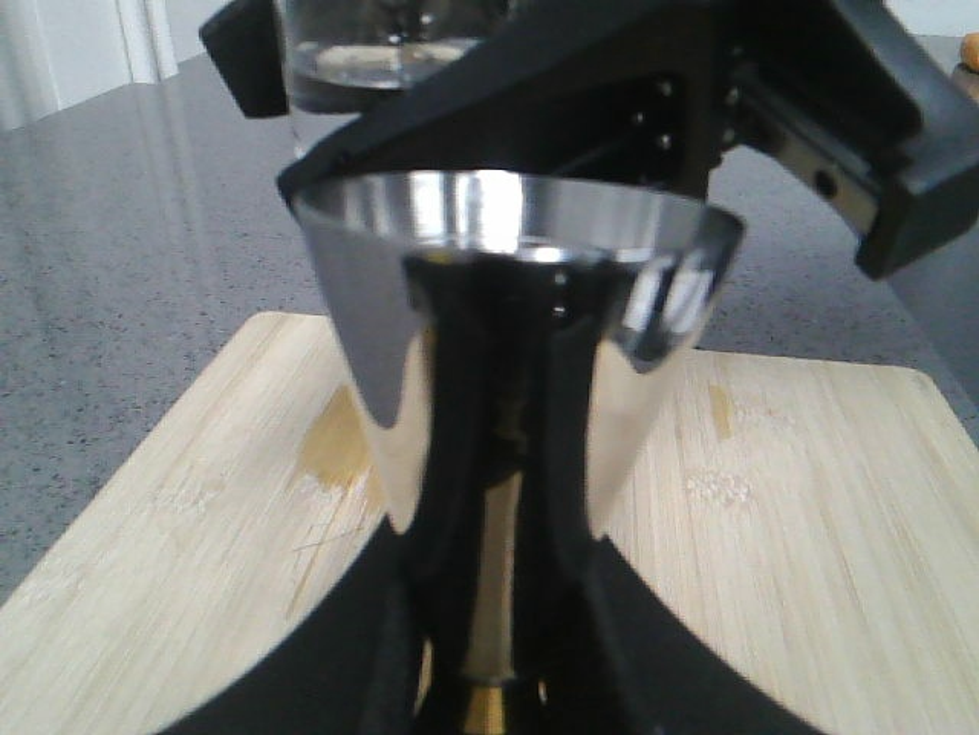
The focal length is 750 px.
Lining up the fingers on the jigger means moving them 0 inches to the right and 2 inches up.
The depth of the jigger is 2 inches.
